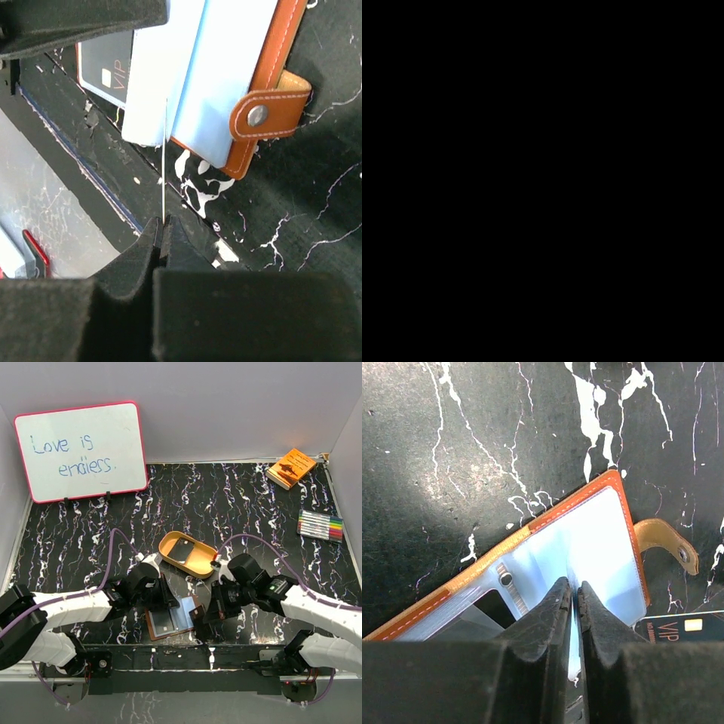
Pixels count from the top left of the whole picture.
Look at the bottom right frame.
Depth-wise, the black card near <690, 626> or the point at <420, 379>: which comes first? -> The point at <420, 379>, by the look of it.
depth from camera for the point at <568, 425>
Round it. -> Looks like 15 centimetres.
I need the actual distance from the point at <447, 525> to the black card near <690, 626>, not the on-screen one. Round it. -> It comes to 13 centimetres.
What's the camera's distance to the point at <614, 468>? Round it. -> 17 centimetres from the camera.
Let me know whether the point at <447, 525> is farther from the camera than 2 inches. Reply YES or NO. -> YES
